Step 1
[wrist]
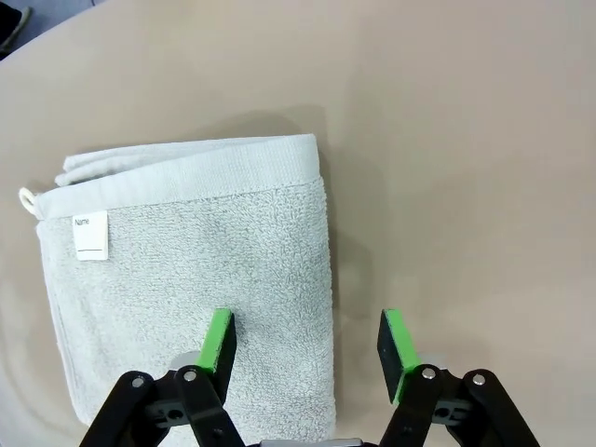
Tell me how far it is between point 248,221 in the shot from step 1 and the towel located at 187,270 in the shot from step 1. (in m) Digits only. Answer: 0.041
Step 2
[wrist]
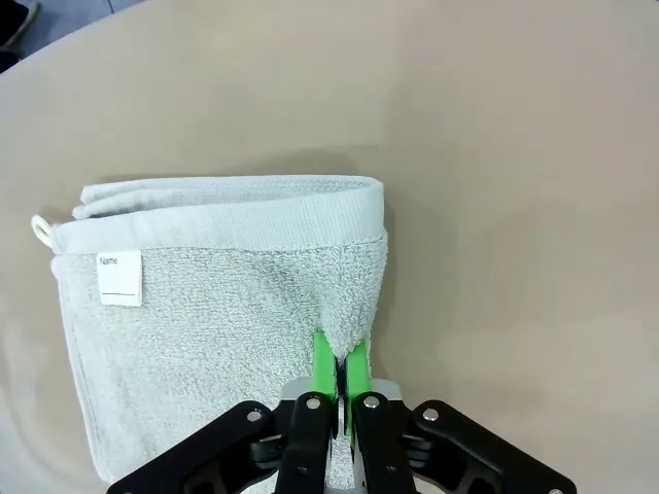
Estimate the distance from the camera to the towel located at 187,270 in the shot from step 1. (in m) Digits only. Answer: 0.154
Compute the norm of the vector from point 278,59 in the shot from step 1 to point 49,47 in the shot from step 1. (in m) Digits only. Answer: 0.168
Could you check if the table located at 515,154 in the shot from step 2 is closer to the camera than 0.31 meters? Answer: yes
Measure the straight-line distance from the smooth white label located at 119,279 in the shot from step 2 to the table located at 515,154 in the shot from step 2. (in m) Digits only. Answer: 0.186
